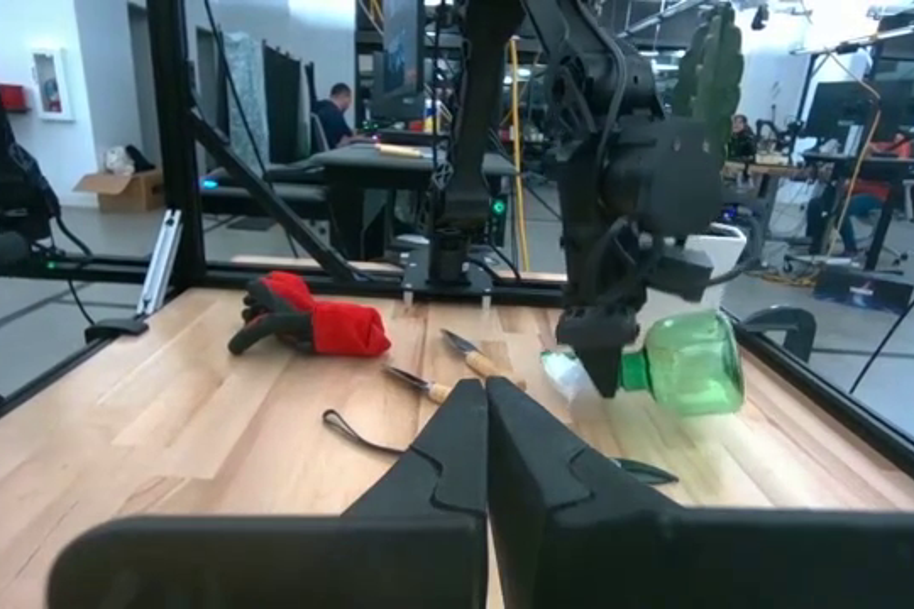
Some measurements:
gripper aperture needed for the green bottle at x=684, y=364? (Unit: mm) The green bottle at x=684, y=364 measures 96 mm across.
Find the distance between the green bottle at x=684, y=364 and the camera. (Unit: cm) Along the camera's viewing axis, the green bottle at x=684, y=364 is 46.4 cm out.
